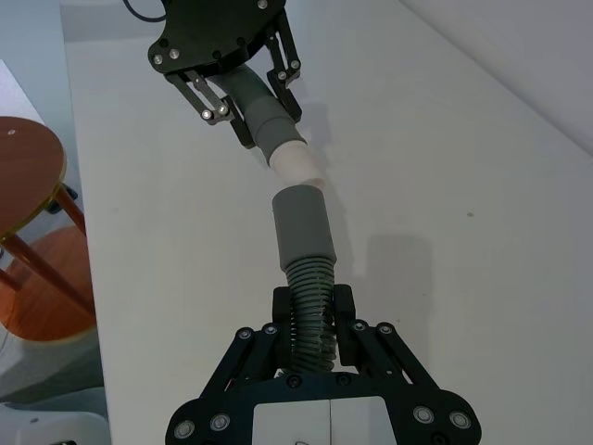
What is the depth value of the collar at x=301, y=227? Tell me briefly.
From the viewpoint of this photo, the collar at x=301, y=227 is 17.4 centimetres away.
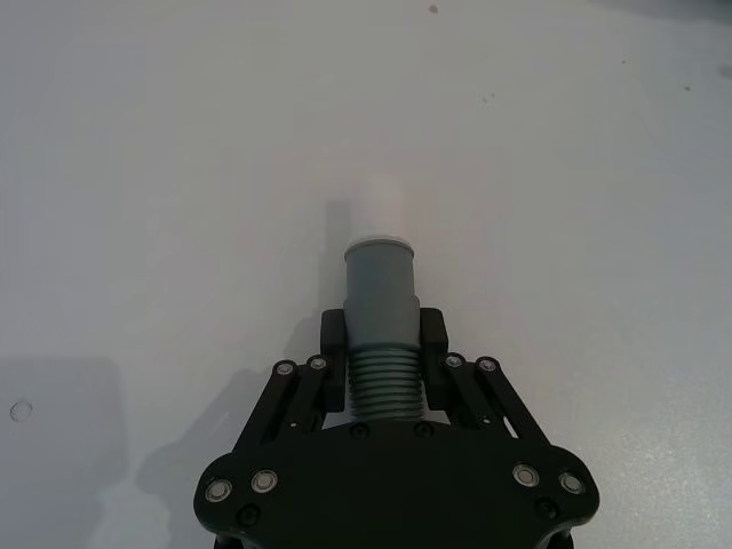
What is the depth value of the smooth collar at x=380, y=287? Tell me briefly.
From the viewpoint of this photo, the smooth collar at x=380, y=287 is 16.6 centimetres away.
